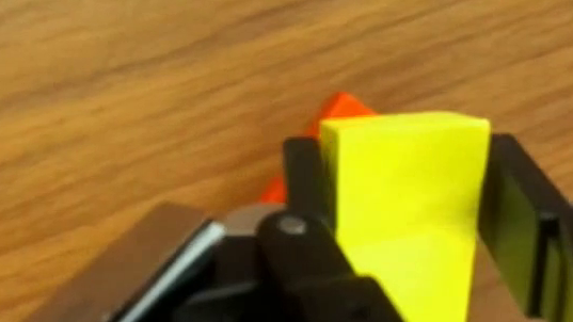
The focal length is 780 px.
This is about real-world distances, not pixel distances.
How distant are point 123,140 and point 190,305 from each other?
7.7 centimetres

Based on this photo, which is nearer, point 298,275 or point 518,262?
point 298,275

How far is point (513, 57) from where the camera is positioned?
0.616ft

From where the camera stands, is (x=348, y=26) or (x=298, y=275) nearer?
(x=298, y=275)

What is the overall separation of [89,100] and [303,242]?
8.2 centimetres

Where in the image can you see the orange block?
[347,105]

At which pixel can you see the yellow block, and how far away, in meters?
(410, 206), 0.156 meters

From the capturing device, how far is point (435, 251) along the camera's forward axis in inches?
6.28

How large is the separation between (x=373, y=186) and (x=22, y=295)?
0.09 m

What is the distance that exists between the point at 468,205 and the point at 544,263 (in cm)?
2.6

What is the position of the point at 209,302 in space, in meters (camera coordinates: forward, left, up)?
(0.116, 0.011, -0.021)

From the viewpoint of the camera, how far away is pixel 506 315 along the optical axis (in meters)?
0.20

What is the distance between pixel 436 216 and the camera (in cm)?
15.8

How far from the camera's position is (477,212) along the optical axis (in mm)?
162

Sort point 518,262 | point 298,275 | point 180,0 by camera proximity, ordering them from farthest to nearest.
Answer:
1. point 180,0
2. point 518,262
3. point 298,275

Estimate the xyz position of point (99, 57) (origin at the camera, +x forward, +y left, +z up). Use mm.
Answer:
(180, 43, 24)

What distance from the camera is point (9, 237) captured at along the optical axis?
185mm

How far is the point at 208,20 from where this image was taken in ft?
0.59

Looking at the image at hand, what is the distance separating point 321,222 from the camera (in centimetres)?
12.9
